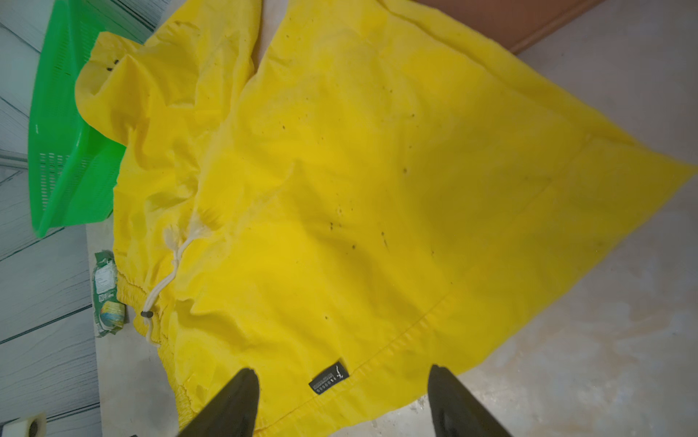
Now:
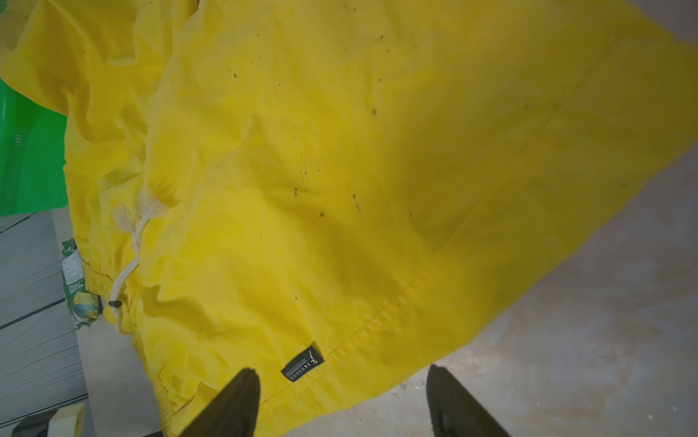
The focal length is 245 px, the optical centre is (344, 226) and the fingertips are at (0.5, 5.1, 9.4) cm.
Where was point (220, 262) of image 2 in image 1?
[256, 281]
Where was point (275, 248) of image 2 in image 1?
[312, 273]
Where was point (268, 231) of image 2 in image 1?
[306, 258]
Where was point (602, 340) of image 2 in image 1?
[591, 365]
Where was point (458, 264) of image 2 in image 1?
[472, 296]
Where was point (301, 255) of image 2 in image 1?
[336, 280]
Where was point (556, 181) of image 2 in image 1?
[551, 235]
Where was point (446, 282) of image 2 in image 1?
[462, 310]
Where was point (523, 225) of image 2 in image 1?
[525, 267]
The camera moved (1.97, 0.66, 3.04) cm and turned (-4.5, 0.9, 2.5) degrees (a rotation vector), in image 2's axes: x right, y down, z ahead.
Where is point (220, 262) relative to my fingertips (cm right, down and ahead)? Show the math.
Match in image 1: (256, 281)
Lens distortion: small
With the camera's turn undone = (256, 281) rotated by (4.5, -0.9, -2.5) degrees = (255, 265)
Disparity in x = 255 - 220 = 35 px
Pixels from centre = 255 - 344 = -89 px
Depth = (focal length × move right - pixels from centre × move ahead) / disparity = (245 × 1.97 - (-89) × 3.04) / 35 = (482.65 - (-270.56)) / 35 = 753.21 / 35 = 21.5 cm
Right of the camera ≈ -10.9 cm
Down from the camera ≈ 2.9 cm
From the fingertips = (right, down, depth) - fingertips = (-10.9, 2.9, 21.5) - (0.5, 5.1, 9.4) = (-11.4, -2.2, 12.1) cm
Between the fingers? no
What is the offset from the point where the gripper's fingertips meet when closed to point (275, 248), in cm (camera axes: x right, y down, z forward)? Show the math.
Match in image 1: (312, 273)
Lens distortion: small
With the camera's turn undone = (312, 273) rotated by (4.5, -0.9, -2.5) degrees = (310, 255)
Disparity in x = 310 - 275 = 35 px
Pixels from centre = 310 - 344 = -34 px
Depth = (focal length × move right - pixels from centre × move ahead) / disparity = (245 × 1.97 - (-34) × 3.04) / 35 = (482.65 - (-103.36)) / 35 = 586.01 / 35 = 16.7 cm
Right of the camera = (x - centre x) × depth / focal length = (275 - 344) × 16.7 / 245 = -4.7 cm
Down from the camera = (y - centre y) × depth / focal length = (248 - 226) × 16.7 / 245 = 1.5 cm
From the fingertips = (right, down, depth) - fingertips = (-4.7, 1.5, 16.7) - (0.5, 5.1, 9.4) = (-5.2, -3.6, 7.3) cm
Between the fingers? no
